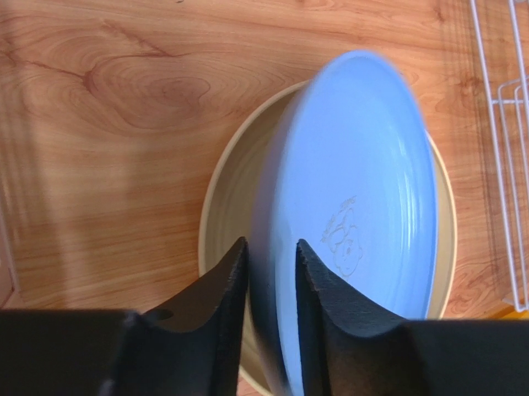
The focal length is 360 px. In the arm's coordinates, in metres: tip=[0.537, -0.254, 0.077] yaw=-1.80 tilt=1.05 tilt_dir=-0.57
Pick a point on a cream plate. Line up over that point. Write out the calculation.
Cream plate: at (227, 198)
Where the gripper would land: (218, 242)
Error right in the image ~ 0.001 m
Error up in the image ~ 0.024 m
Image right, in the arm's axes = (cos(yaw), sin(yaw)) = (cos(-1.80), sin(-1.80)) = (-0.227, -0.974)
Image up, in the arm's axes = (-sin(yaw), cos(yaw)) = (0.974, -0.227)
Move = error right * image right + error up * image up = 0.001 * (-0.227, -0.974) + 0.024 * (0.974, -0.227) = (0.023, -0.006) m
Goal = tip + move = (0.537, -0.254) + (0.023, -0.006) = (0.560, -0.260) m
Distance to move = sqrt(0.023**2 + (-0.006)**2) = 0.024 m
Already lined up (within 0.02 m)? 0.024 >= 0.02, so no
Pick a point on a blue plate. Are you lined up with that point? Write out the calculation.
Blue plate: at (363, 189)
Where the gripper would land: (218, 242)
Error right in the image ~ 0.076 m
Error up in the image ~ 0.031 m
Image right, in the arm's axes = (cos(yaw), sin(yaw)) = (cos(-1.80), sin(-1.80)) = (-0.227, -0.974)
Image up, in the arm's axes = (-sin(yaw), cos(yaw)) = (0.974, -0.227)
Move = error right * image right + error up * image up = 0.076 * (-0.227, -0.974) + 0.031 * (0.974, -0.227) = (0.013, -0.081) m
Goal = tip + move = (0.537, -0.254) + (0.013, -0.081) = (0.550, -0.335) m
Distance to move = sqrt(0.013**2 + (-0.081)**2) = 0.082 m
Lined up (within 0.02 m)? 0.082 >= 0.02, so no
